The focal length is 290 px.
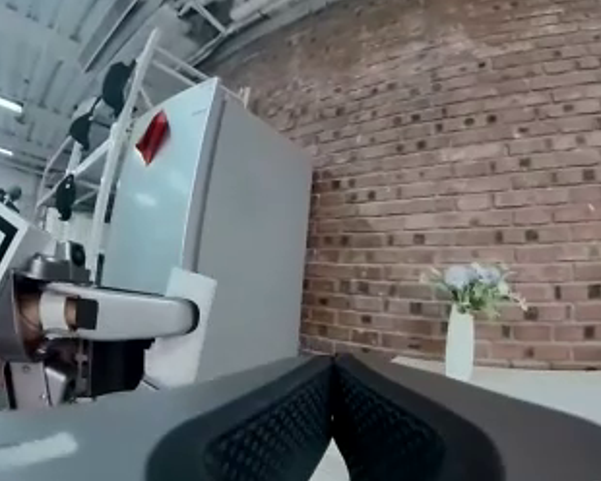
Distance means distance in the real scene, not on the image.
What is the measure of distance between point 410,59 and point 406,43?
9.7 centimetres

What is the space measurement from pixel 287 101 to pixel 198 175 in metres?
0.935

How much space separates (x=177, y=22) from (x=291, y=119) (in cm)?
125.2

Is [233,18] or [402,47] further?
[233,18]

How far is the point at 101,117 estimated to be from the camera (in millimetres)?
1571

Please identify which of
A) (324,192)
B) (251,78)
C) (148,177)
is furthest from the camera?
(251,78)

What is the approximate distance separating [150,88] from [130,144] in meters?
0.514

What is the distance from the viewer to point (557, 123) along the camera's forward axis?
0.692 metres

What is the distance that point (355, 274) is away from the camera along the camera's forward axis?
1.079 metres

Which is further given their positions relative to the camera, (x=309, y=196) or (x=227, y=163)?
(x=309, y=196)

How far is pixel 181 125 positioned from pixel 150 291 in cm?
47.3

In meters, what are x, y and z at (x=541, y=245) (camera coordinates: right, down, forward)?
(0.712, 0.025, 0.704)

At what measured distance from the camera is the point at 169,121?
84.2 cm

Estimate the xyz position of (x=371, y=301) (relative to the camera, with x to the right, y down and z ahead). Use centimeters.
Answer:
(25.1, 22.2, 102.6)

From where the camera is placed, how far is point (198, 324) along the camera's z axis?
20.3 cm

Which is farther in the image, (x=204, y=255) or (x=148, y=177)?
(x=148, y=177)

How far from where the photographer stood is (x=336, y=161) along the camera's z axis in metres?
1.205

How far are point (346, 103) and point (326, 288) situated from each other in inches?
31.79

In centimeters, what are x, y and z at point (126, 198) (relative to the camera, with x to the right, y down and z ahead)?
(-59.4, -13.4, 93.6)

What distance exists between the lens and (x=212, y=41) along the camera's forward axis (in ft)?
5.835

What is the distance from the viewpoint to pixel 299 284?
3.654 feet

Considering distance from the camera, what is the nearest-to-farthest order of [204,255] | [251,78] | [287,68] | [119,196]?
[204,255] < [119,196] < [287,68] < [251,78]

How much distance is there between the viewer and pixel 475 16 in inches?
34.63
